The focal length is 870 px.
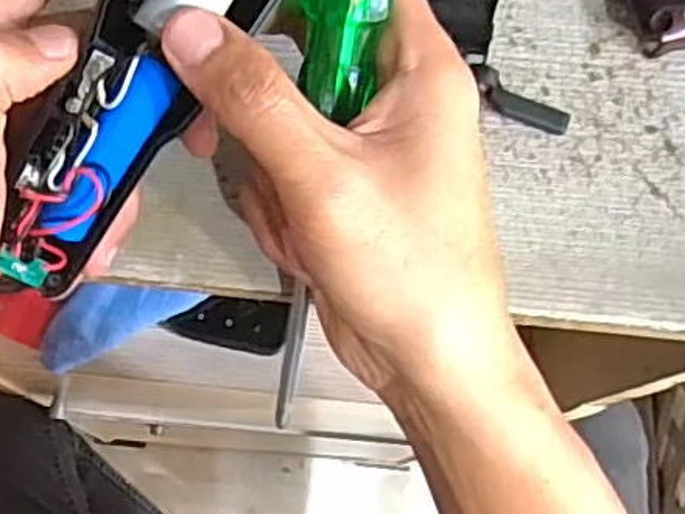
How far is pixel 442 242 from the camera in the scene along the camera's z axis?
0.254 meters

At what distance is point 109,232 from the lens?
0.281 metres

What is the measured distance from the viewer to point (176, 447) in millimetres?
1172

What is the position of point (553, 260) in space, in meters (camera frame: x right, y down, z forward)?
(0.076, 0.001, 0.330)

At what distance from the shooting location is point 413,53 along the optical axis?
26.1cm

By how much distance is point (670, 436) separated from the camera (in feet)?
3.640

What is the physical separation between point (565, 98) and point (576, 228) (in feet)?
0.172

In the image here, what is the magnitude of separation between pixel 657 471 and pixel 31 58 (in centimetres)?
107.3

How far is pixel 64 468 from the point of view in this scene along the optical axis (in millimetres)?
703

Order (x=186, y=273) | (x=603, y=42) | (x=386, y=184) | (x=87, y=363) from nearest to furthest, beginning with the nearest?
(x=386, y=184), (x=186, y=273), (x=603, y=42), (x=87, y=363)

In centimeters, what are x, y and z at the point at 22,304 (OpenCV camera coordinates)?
(-21.7, 3.3, 57.3)

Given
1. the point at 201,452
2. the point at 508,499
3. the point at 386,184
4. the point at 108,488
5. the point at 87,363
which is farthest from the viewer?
the point at 201,452

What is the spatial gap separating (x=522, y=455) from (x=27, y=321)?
40.4 cm

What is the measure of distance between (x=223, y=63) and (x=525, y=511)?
0.550ft

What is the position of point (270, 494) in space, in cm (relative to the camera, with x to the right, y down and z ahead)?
(-9.8, 31.2, 117.0)

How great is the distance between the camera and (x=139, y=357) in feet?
1.886

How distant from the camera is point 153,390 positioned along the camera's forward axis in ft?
2.817

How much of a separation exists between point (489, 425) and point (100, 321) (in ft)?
1.151

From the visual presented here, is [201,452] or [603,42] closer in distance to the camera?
[603,42]

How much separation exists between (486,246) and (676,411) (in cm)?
91.4

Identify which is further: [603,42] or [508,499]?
[603,42]

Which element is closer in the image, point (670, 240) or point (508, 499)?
point (508, 499)

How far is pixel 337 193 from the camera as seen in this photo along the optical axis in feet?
0.792
